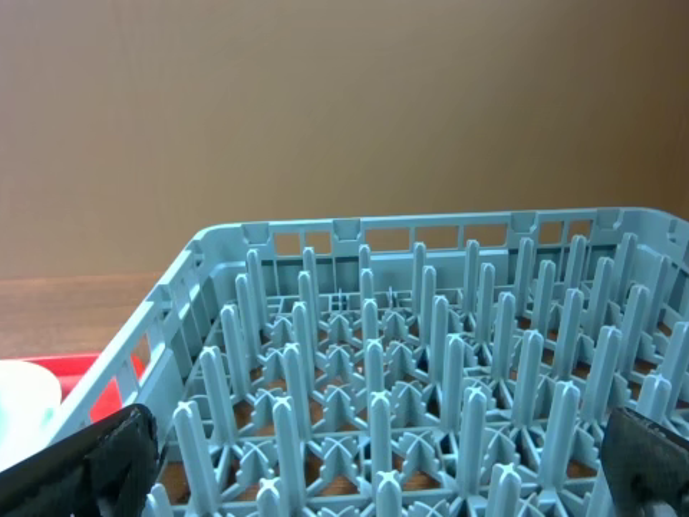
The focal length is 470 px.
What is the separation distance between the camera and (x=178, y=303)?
39.4 cm

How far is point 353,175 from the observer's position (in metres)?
0.59

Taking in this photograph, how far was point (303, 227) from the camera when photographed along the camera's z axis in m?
0.48

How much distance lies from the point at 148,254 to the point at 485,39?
0.49 m

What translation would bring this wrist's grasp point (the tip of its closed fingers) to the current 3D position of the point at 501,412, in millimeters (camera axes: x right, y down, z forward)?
(110, 80, 242)

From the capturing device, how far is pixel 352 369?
0.39 meters

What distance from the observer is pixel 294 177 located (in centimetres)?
58.6

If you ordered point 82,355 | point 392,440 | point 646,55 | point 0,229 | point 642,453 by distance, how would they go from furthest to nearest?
point 0,229, point 646,55, point 82,355, point 392,440, point 642,453

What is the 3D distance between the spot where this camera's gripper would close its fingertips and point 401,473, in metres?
0.23

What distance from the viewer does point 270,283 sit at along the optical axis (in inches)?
19.30

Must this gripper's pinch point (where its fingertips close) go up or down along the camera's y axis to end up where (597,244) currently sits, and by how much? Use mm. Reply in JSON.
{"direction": "up", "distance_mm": 49}

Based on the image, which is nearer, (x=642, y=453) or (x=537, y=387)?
(x=642, y=453)

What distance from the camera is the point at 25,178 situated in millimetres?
581

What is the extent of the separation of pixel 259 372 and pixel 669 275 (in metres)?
0.40

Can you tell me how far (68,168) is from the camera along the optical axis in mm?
577

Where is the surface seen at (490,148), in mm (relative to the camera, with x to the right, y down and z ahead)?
(184, -138, 572)

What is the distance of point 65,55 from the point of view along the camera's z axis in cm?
52.7

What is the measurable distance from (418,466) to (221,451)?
5.23 inches

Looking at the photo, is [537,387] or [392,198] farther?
[392,198]

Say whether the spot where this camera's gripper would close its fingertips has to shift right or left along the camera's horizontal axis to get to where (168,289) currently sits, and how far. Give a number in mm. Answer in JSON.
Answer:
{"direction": "left", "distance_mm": 142}

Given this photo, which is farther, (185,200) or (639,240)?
(185,200)

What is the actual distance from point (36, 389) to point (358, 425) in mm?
242

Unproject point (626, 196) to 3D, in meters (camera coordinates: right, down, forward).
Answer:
(0.382, -0.084, 0.599)

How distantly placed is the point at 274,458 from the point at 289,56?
420mm

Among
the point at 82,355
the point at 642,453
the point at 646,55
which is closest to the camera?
the point at 642,453

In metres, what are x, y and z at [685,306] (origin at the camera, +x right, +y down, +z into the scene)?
(0.319, 0.045, 0.409)

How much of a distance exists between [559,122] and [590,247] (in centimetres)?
18.2
